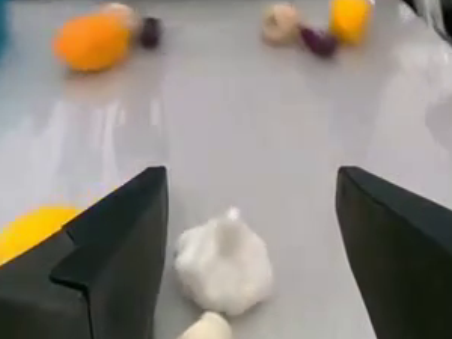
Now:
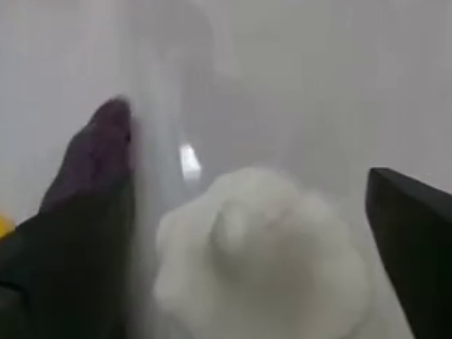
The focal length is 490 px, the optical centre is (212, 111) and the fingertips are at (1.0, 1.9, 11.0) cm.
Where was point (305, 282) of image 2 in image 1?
[246, 266]
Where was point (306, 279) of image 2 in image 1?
[244, 265]
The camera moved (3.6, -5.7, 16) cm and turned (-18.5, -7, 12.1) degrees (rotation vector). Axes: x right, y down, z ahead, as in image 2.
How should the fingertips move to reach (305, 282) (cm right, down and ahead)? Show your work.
Match in image 1: (246, 266)
Lens distortion: small
Corrected for the turn = (246, 266) rotated by (18.5, 7, -12.1) degrees = (319, 89)
Shift in y = 89 - 282 = -193 px
Pixels from centre = 89 - 111 = -22 px
Depth = (focal length × move down - pixels from centre × move ahead) / shift = (490 × (-5.7) - (-22) × 16) / (-193) = (-2793 - (-352)) / (-193) = -2441 / (-193) = 12.6 cm
Right of the camera = (x - centre x) × depth / focal length = (305 - 212) × 12.6 / 490 = 2.4 cm
Down from the camera = (y - centre y) × depth / focal length = (282 - 111) × 12.6 / 490 = 4.4 cm
Offset = (right, down, depth) - fingertips = (2.4, 4.4, 12.6) - (1.0, 1.9, 11.0) = (1.4, 2.5, 1.6) cm
If I closed now, would that point be between the fingertips? no
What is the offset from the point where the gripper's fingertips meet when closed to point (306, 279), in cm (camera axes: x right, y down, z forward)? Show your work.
Match in image 1: (244, 265)
Lens distortion: small
Corrected for the turn = (244, 265) rotated by (18.5, 7, -12.1) degrees = (317, 88)
Shift in y = 88 - 279 = -191 px
Pixels from centre = 88 - 111 = -23 px
Depth = (focal length × move down - pixels from centre × move ahead) / shift = (490 × (-5.7) - (-23) × 16) / (-191) = (-2793 - (-368)) / (-191) = -2425 / (-191) = 12.7 cm
Right of the camera = (x - centre x) × depth / focal length = (306 - 212) × 12.7 / 490 = 2.4 cm
Down from the camera = (y - centre y) × depth / focal length = (279 - 111) × 12.7 / 490 = 4.4 cm
Offset = (right, down, depth) - fingertips = (2.4, 4.4, 12.7) - (1.0, 1.9, 11.0) = (1.4, 2.5, 1.7) cm
If I closed now, would that point be between the fingertips? no
